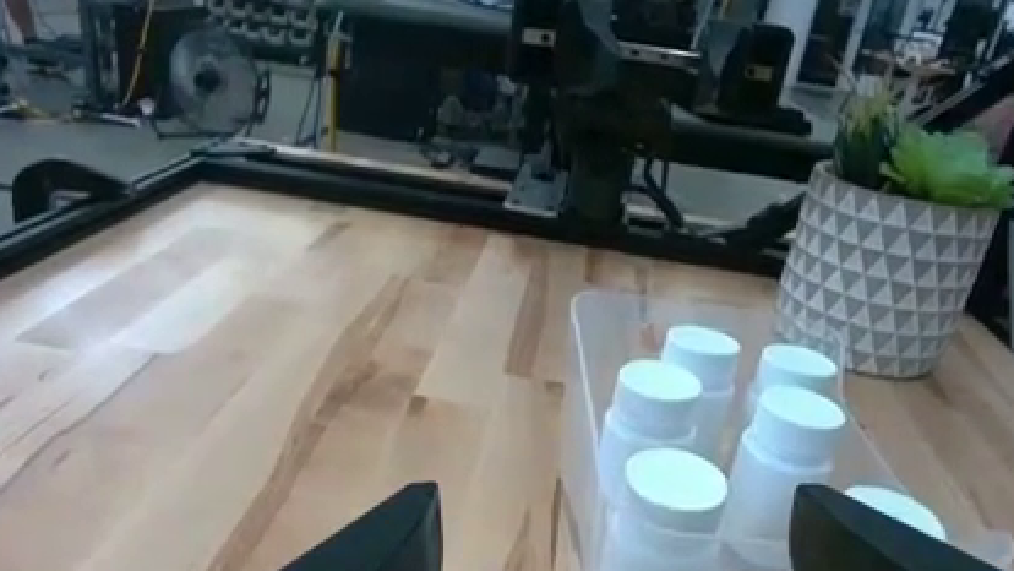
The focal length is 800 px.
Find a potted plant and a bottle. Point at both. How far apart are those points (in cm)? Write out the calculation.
Potted plant: at (909, 197), depth ≈ 60.7 cm
Bottle: at (657, 569), depth ≈ 26.3 cm
Gap in the image plane ≈ 31.6 cm
Depth gap = 60.7 − 26.3 = 34.4 cm
Total distance = √(gap in the image plane² + depth gap²) = √(31.6² + 34.4²) = 46.7 cm
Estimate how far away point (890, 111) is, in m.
0.62
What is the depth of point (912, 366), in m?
0.66
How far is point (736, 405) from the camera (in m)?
0.42
